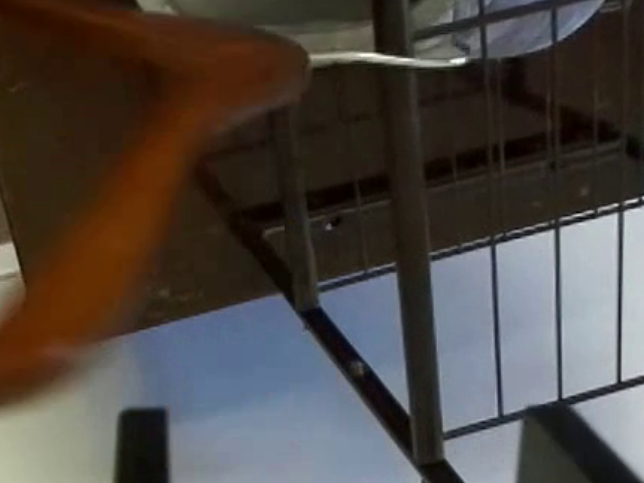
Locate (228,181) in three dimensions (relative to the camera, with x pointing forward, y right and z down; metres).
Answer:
(0.794, -0.068, -0.043)

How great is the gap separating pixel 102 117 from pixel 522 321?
56.6cm

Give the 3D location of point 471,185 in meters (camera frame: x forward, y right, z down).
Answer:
(0.835, 0.107, -0.039)

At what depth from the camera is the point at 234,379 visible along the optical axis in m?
1.183

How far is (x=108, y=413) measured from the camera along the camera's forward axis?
114.5cm

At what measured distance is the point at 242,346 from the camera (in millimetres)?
1247

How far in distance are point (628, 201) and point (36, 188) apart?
0.441 m

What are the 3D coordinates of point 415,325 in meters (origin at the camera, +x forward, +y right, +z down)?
(0.480, 0.039, 0.037)

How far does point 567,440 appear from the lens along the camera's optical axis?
15.7 cm

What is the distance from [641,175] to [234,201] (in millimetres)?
303

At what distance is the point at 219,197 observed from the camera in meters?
0.778

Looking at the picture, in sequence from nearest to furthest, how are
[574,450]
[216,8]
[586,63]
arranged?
[574,450], [216,8], [586,63]

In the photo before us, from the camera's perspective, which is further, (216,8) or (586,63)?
(586,63)

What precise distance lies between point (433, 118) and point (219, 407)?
45.2 cm

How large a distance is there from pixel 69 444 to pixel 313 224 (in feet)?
1.456

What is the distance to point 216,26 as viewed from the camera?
42.9 cm

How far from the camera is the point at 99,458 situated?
3.518ft

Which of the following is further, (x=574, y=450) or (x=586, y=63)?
(x=586, y=63)

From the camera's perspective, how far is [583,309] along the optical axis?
1.182 meters

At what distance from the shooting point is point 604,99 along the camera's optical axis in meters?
0.847

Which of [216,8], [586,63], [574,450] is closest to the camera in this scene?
[574,450]

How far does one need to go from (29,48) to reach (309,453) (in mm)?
512
